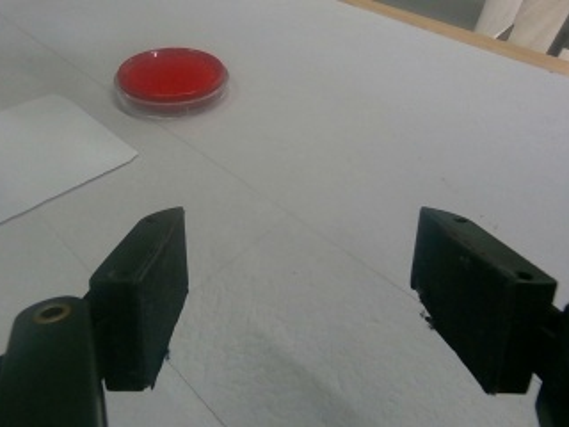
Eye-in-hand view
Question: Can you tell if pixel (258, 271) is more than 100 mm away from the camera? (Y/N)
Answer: Y

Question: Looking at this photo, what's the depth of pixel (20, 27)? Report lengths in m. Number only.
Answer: 0.340

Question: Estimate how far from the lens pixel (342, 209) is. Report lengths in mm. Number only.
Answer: 209

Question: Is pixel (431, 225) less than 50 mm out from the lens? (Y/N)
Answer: N

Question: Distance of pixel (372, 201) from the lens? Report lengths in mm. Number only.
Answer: 215

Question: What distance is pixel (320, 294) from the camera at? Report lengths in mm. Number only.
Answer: 170

